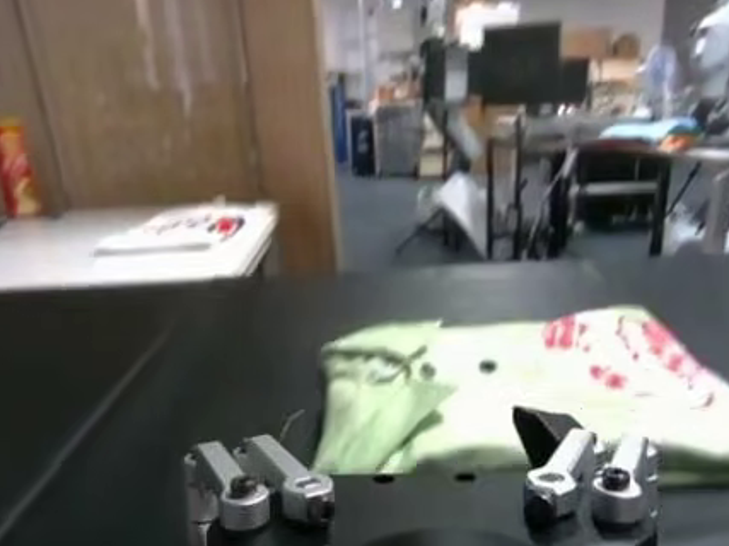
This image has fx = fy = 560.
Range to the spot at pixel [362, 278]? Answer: 742 mm.
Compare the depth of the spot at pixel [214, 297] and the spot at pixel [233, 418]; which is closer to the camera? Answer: The spot at pixel [233, 418].
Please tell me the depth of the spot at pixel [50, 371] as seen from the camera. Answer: 545 mm.
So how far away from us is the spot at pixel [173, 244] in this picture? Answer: 950 mm.
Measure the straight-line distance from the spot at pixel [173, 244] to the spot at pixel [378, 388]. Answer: 653 mm.
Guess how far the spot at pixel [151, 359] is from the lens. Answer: 556 mm.
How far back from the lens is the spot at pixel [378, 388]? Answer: 399 mm.
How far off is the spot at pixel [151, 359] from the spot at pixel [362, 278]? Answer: 289 mm.
